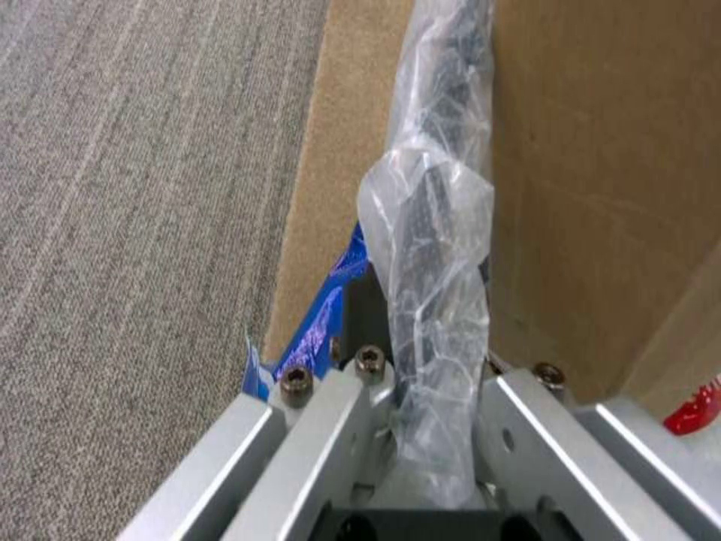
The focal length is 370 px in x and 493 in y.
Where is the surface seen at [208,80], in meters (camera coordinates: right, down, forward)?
(-0.224, -0.215, 0.540)

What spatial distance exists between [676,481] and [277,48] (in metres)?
0.621

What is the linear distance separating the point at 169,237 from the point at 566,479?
0.475 meters

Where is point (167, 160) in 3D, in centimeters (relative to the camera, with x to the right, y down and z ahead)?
(-25.7, -11.3, 48.7)

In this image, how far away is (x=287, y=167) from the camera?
50.7cm

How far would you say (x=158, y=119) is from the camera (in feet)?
1.661

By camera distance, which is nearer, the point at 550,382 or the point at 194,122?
the point at 550,382

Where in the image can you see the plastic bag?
(432, 248)

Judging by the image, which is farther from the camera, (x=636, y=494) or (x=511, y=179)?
(x=511, y=179)

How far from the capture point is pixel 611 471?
65mm

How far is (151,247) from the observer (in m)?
0.443

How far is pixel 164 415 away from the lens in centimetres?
38.4

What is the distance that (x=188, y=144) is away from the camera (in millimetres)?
499

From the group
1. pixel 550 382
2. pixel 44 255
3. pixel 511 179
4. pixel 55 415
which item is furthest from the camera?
pixel 44 255

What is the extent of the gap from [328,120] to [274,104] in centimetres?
8.4

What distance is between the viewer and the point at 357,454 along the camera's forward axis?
86 mm

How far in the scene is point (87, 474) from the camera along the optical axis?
0.356 m

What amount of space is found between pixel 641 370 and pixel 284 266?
0.387 metres

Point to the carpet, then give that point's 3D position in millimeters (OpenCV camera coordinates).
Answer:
[135,226], at (-276, -43, 449)
